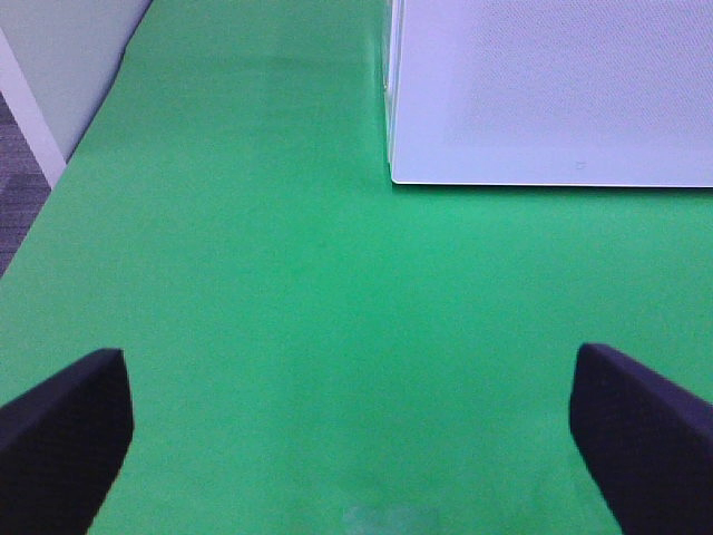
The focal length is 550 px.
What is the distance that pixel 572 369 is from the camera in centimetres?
41.2

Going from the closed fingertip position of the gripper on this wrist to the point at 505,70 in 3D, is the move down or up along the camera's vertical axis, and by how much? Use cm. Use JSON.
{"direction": "up", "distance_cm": 17.3}

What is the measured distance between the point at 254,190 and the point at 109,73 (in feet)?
1.00

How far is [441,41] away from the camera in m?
0.43

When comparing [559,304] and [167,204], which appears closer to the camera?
[559,304]

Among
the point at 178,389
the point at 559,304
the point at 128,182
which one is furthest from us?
the point at 128,182

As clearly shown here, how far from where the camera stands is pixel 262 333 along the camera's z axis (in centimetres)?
43.8

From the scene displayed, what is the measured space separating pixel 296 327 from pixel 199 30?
53.0 cm

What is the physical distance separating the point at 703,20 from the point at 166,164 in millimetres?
501

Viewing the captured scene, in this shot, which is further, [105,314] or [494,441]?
[105,314]

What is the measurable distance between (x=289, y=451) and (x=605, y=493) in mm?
296

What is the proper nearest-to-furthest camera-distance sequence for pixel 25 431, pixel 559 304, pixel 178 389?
1. pixel 25 431
2. pixel 178 389
3. pixel 559 304

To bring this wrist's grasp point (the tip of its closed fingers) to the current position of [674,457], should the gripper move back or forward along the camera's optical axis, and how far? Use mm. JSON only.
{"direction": "back", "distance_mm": 33}

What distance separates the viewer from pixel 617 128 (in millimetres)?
491

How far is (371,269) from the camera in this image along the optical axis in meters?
0.48

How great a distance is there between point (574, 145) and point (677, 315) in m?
0.17

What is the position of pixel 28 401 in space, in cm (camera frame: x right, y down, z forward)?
(-5.5, 2.7, 9.3)

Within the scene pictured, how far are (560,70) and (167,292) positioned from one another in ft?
1.23

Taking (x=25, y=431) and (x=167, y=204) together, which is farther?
(x=167, y=204)

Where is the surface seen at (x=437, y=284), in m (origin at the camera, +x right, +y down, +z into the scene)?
(0.071, 0.035, 0.468)

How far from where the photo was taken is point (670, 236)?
501mm

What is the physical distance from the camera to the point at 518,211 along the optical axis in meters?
0.53

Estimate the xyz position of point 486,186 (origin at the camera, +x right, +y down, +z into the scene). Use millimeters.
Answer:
(131, -56, 548)

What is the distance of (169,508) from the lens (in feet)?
1.15

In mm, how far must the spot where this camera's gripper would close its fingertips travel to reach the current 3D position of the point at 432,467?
274

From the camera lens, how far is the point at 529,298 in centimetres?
45.6

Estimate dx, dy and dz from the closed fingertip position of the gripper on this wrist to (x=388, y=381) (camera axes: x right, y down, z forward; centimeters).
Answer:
(2.5, 7.1, 28.6)
